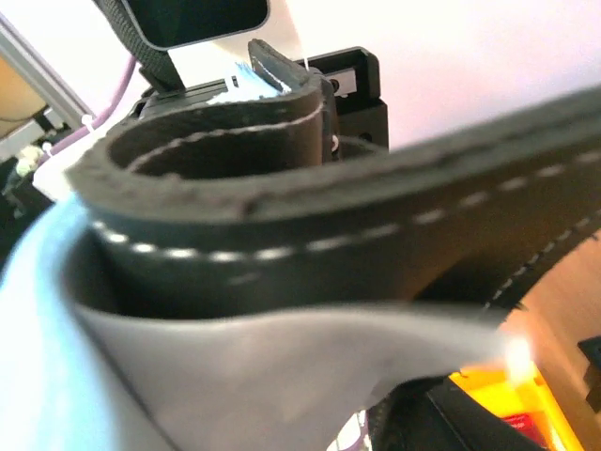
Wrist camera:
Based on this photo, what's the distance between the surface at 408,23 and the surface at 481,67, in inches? 6.1 in
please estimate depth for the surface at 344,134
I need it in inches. 6.5 in
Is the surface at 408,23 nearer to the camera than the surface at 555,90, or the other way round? the surface at 408,23
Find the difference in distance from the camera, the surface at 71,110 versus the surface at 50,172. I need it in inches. 8.1 in
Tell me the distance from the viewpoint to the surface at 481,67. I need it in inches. 23.8 in
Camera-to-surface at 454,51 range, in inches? 22.8 in
